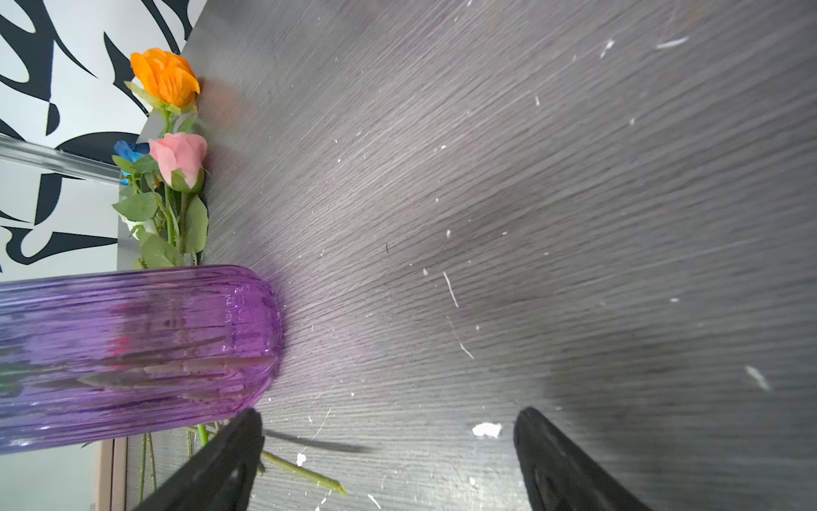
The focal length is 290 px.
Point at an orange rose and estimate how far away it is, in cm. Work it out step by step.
Pixel: (166, 75)
Opposite edges: (154, 96), (175, 54)
Apparent size = sqrt((175 - 154)^2 + (96 - 54)^2) = 47 px
Physical size ≈ 5.3 cm
Depth = focal length * physical size / apparent size = 290 * 5.3 / 47 = 32.7 cm
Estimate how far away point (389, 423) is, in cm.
14.9
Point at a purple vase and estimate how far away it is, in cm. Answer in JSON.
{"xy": [151, 350], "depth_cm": 16.1}
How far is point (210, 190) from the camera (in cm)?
32.7
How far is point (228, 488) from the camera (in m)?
0.076
